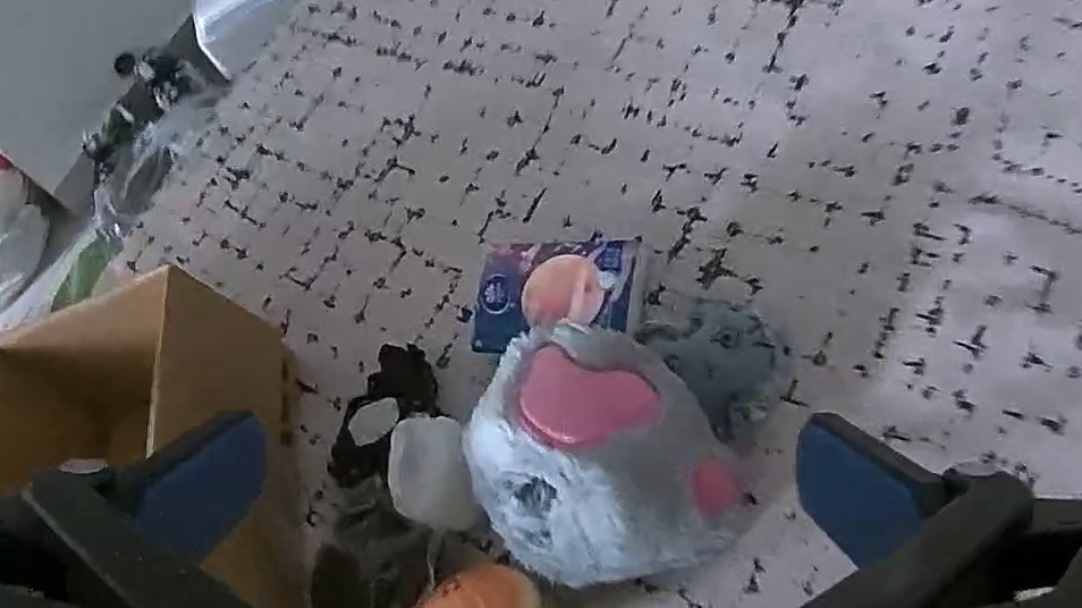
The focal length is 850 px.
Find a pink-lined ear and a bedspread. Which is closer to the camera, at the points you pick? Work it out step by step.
Pink-lined ear: at (571, 405), depth ≈ 27.1 cm
Bedspread: at (1056, 175), depth ≈ 30.5 cm
Comparison: 27.1 < 30.5
Closer to the camera: pink-lined ear
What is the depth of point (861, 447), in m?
0.108
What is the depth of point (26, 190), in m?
1.319
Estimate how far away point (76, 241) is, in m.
1.325
